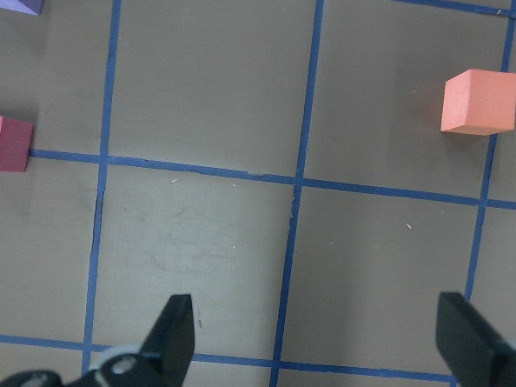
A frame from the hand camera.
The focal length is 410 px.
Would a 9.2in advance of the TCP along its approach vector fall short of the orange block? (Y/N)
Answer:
Y
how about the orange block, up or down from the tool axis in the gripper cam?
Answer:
Up
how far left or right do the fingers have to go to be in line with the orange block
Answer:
Right 7.8in
